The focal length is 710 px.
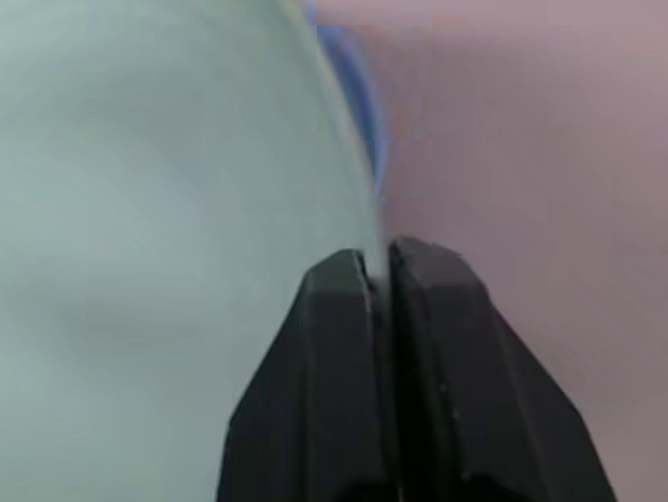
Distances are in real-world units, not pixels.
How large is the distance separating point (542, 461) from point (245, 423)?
0.027 meters

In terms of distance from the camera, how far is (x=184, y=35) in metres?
0.138

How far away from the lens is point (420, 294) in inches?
3.12

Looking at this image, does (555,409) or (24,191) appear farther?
(24,191)

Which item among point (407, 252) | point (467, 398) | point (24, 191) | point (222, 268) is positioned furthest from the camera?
point (24, 191)

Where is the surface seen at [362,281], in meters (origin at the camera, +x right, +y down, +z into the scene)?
(0.003, 0.003, 0.081)

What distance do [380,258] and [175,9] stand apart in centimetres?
7.7

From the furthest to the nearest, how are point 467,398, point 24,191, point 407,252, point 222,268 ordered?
point 24,191, point 222,268, point 407,252, point 467,398

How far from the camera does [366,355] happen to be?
70 millimetres

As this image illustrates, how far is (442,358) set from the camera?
0.071 m

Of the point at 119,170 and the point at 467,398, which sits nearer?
the point at 467,398

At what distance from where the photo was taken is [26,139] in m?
0.159

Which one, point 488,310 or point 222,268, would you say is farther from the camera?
point 222,268

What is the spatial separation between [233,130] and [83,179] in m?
0.039

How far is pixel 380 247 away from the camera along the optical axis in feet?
0.308

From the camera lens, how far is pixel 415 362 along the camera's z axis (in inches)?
2.99

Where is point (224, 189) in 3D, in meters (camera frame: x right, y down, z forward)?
(-0.020, -0.012, 0.132)

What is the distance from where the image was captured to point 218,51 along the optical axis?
0.443 feet

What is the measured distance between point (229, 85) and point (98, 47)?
3.6 centimetres

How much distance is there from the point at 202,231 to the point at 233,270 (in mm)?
12

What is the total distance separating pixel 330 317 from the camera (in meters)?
0.074

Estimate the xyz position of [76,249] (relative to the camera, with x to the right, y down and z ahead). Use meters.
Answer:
(-0.054, 0.000, 0.147)

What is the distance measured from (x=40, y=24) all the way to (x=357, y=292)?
0.379ft
